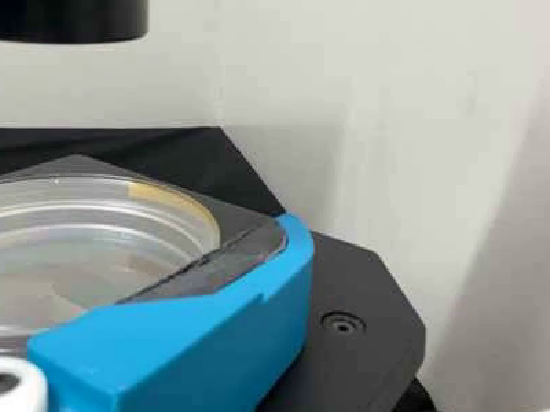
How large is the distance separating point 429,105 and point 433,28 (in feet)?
0.17

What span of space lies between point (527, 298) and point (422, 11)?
0.637 ft

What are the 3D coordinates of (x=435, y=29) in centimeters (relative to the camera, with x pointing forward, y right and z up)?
(41.0, 10.5, 11.6)

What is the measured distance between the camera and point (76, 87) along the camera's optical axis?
2.392ft

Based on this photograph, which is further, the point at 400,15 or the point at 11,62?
the point at 11,62

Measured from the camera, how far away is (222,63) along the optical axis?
0.80m

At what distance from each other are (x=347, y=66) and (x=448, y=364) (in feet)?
0.80

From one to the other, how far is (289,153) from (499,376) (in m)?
0.32

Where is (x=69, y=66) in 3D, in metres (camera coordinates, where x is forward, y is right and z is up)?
(0.716, -0.245, 0.166)

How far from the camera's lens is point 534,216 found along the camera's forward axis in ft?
1.17

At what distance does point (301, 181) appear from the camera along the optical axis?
62.4 cm

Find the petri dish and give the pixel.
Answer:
[6,308]

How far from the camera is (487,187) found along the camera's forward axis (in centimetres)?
38.7

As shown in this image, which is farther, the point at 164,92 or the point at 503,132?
the point at 164,92

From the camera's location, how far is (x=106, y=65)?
734mm

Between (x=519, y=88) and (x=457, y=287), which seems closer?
(x=519, y=88)

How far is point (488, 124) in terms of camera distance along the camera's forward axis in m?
0.38

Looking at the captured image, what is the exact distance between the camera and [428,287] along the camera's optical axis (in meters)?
0.45
